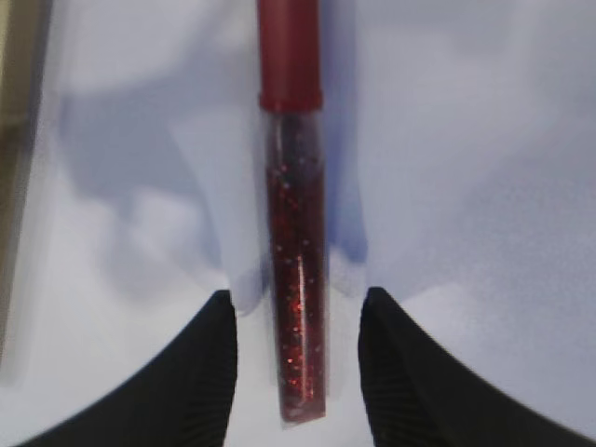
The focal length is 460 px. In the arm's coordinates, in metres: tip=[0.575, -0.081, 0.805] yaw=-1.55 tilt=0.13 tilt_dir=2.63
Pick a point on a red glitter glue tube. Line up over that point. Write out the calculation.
Red glitter glue tube: pixel (295, 234)
Going straight down, the gripper lands at: (295, 302)
Error right in the picture ~ 0.000 m
Error up in the picture ~ 0.023 m
Picture right, in the arm's axes = (cos(yaw), sin(yaw)) = (cos(-1.55), sin(-1.55)) = (0.021, -1.000)
Picture up, in the arm's axes = (-sin(yaw), cos(yaw)) = (1.000, 0.021)
Move = error right * picture right + error up * picture up = 0.000 * (0.021, -1.000) + 0.023 * (1.000, 0.021) = (0.023, 0.000) m
New position = tip + move = (0.575, -0.081) + (0.023, 0.000) = (0.598, -0.081) m
Distance to move = sqrt(0.023**2 + 0.000**2) = 0.023 m
Lined up before the move (within 0.02 m)? 0.023 >= 0.02, so no
